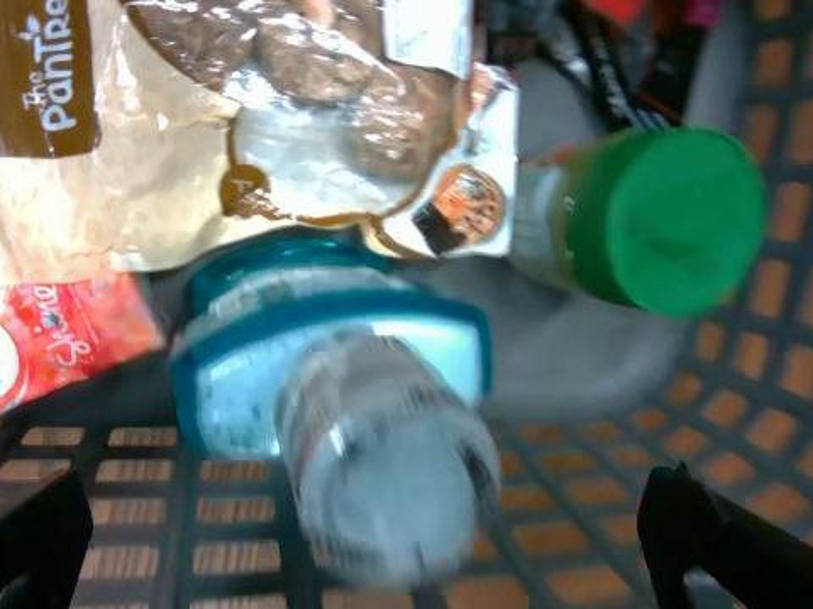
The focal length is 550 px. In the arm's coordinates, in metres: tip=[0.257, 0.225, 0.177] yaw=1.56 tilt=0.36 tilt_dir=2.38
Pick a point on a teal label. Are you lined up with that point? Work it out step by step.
Teal label: at (227, 393)
Where the gripper would land: (360, 500)
Offset right in the picture ≈ -0.022 m
Offset up in the picture ≈ 0.013 m
Picture right, in the arm's axes = (cos(yaw), sin(yaw)) = (cos(1.56), sin(1.56)) = (0.011, 1.000)
Picture up, in the arm's axes = (-sin(yaw), cos(yaw)) = (-1.000, 0.011)
Move = offset right × picture right + offset up × picture up = -0.022 × (0.011, 1.000) + 0.013 × (-1.000, 0.011) = (-0.013, -0.022) m
Target = tip + move = (0.257, 0.225) + (-0.013, -0.022) = (0.244, 0.203) m
Distance to move = √((-0.013)² + (-0.022)²) = 0.026 m
Lined up (within 0.02 m)? 0.026 ≥ 0.02, so no
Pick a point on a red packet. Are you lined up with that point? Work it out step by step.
Red packet: at (29, 340)
Where the gripper would land: (360, 500)
Offset right in the picture ≈ -0.091 m
Offset up in the picture ≈ 0.001 m
Picture right, in the arm's axes = (cos(yaw), sin(yaw)) = (cos(1.56), sin(1.56)) = (0.011, 1.000)
Picture up, in the arm's axes = (-sin(yaw), cos(yaw)) = (-1.000, 0.011)
Move = offset right × picture right + offset up × picture up = -0.091 × (0.011, 1.000) + 0.001 × (-1.000, 0.011) = (-0.002, -0.091) m
Target = tip + move = (0.257, 0.225) + (-0.002, -0.091) = (0.255, 0.134) m
Distance to move = √((-0.002)² + (-0.091)²) = 0.091 m
Lined up (within 0.02 m)? 0.091 ≥ 0.02, so no
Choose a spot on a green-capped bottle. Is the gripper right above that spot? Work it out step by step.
Green-capped bottle: at (666, 222)
Where the gripper would land: (360, 500)
Offset right in the picture ≈ 0.125 m
Offset up in the picture ≈ 0.045 m
Picture right, in the arm's axes = (cos(yaw), sin(yaw)) = (cos(1.56), sin(1.56)) = (0.011, 1.000)
Picture up, in the arm's axes = (-sin(yaw), cos(yaw)) = (-1.000, 0.011)
Move = offset right × picture right + offset up × picture up = 0.125 × (0.011, 1.000) + 0.045 × (-1.000, 0.011) = (-0.044, 0.125) m
Target = tip + move = (0.257, 0.225) + (-0.044, 0.125) = (0.213, 0.350) m
Distance to move = √((-0.044)² + 0.125²) = 0.133 m
Lined up (within 0.02 m)? 0.133 ≥ 0.02, so no
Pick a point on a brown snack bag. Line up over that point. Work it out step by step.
Brown snack bag: at (165, 119)
Where the gripper would land: (360, 500)
Offset right in the picture ≈ -0.040 m
Offset up in the picture ≈ 0.078 m
Picture right, in the arm's axes = (cos(yaw), sin(yaw)) = (cos(1.56), sin(1.56)) = (0.011, 1.000)
Picture up, in the arm's axes = (-sin(yaw), cos(yaw)) = (-1.000, 0.011)
Move = offset right × picture right + offset up × picture up = -0.040 × (0.011, 1.000) + 0.078 × (-1.000, 0.011) = (-0.078, -0.039) m
Target = tip + move = (0.257, 0.225) + (-0.078, -0.039) = (0.179, 0.186) m
Distance to move = √((-0.078)² + (-0.039)²) = 0.087 m
Lined up to begin with (within 0.02 m)? 0.087 ≥ 0.02, so no
